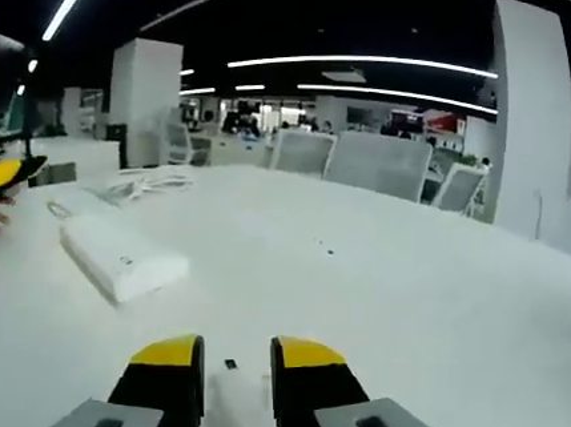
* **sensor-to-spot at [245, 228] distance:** 46 cm
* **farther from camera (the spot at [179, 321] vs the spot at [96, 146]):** the spot at [96, 146]
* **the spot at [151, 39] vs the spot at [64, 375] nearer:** the spot at [64, 375]
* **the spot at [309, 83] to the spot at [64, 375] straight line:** 532 cm
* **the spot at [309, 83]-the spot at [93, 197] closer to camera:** the spot at [93, 197]
